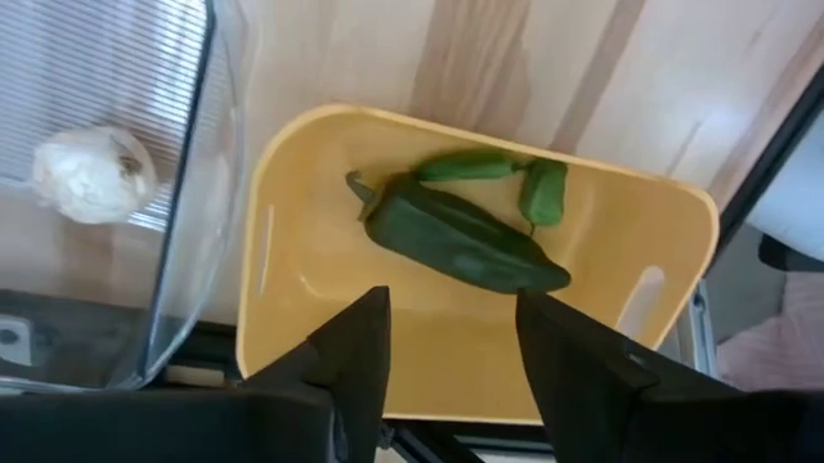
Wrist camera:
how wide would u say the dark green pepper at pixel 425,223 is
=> 43 millimetres
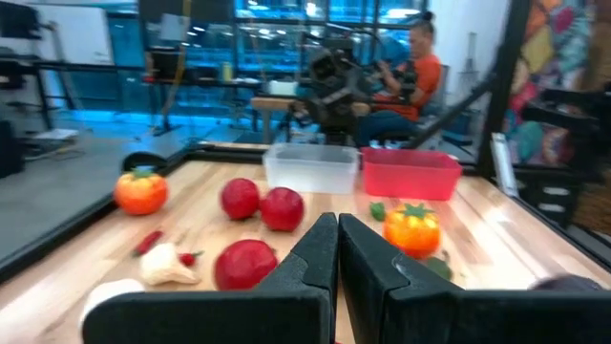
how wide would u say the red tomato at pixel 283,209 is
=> 64 millimetres
